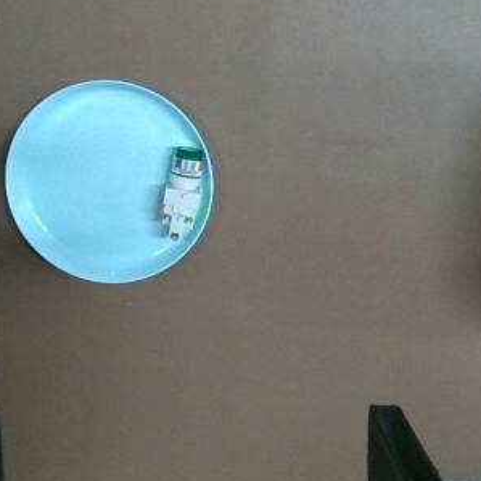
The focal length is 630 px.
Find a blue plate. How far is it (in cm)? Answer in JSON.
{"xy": [90, 152], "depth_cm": 56.3}
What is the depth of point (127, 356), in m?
0.61
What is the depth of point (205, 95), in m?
0.56
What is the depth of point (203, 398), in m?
0.62
